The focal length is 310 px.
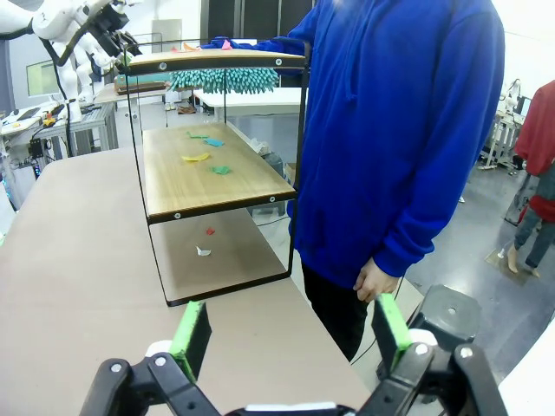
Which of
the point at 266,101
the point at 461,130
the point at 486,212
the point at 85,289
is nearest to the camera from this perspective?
the point at 461,130

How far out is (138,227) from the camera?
0.62m

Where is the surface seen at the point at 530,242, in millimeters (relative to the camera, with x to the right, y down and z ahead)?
(2207, 229, 2094)

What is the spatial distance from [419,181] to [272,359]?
356 millimetres

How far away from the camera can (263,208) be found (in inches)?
95.18

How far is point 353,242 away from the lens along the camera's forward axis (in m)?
0.61

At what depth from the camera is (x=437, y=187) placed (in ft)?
1.49

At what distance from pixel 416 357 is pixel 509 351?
176.4cm

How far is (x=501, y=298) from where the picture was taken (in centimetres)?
155.4

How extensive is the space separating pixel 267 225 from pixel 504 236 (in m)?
2.01

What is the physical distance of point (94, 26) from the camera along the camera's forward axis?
53.6 centimetres

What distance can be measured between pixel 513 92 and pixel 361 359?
471.6 cm

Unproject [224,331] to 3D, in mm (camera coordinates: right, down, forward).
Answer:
(-76, 163, 416)

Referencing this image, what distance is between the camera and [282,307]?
1.517 ft

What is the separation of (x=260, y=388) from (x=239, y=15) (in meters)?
6.68

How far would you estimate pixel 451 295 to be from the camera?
1.08m

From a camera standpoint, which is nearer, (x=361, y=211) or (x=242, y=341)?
(x=242, y=341)

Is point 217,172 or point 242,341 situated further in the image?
point 217,172

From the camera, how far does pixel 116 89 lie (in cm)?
209.5

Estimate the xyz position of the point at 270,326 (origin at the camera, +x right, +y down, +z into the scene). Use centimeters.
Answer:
(-1.0, 15.8, 42.9)

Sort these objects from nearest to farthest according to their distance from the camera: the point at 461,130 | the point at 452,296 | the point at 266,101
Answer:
the point at 461,130 → the point at 452,296 → the point at 266,101

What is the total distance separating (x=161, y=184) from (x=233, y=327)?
23.2 cm

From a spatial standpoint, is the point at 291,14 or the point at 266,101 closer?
the point at 266,101
